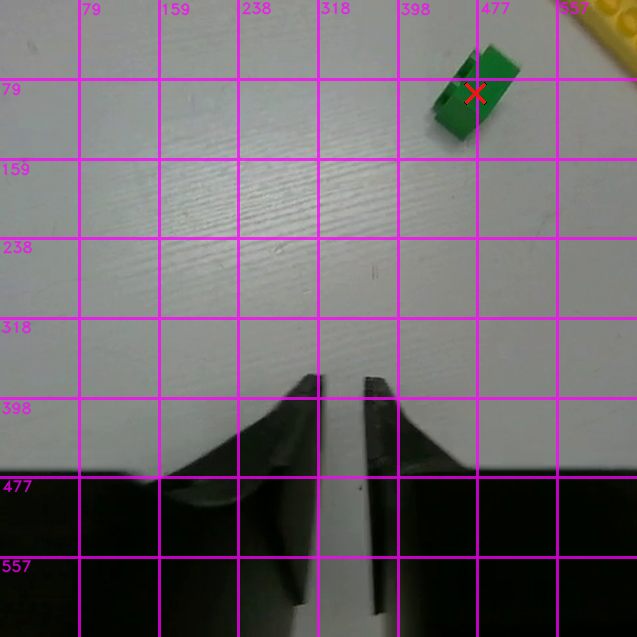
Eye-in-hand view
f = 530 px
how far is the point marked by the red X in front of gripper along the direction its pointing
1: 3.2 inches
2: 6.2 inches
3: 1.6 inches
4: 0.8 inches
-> 2
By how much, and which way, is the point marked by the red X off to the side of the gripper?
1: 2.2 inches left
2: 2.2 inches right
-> 2
